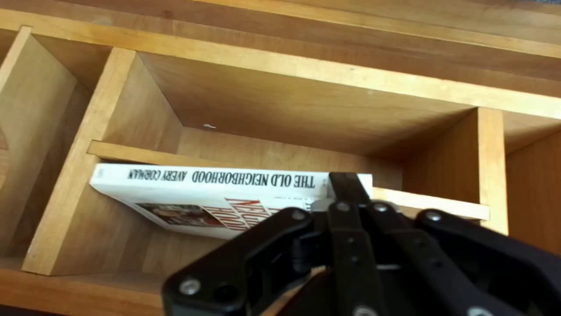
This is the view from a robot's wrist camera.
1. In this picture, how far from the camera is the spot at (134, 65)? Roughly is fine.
24cm
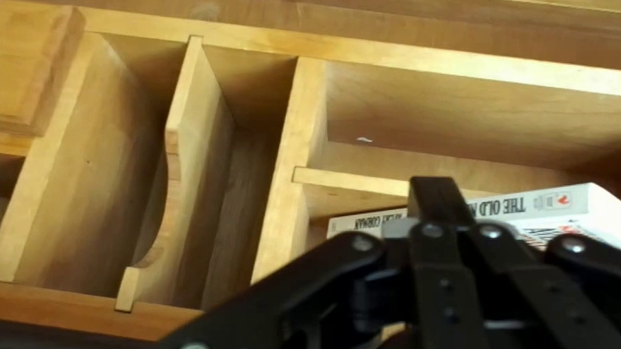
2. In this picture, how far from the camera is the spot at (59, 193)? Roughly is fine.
31cm
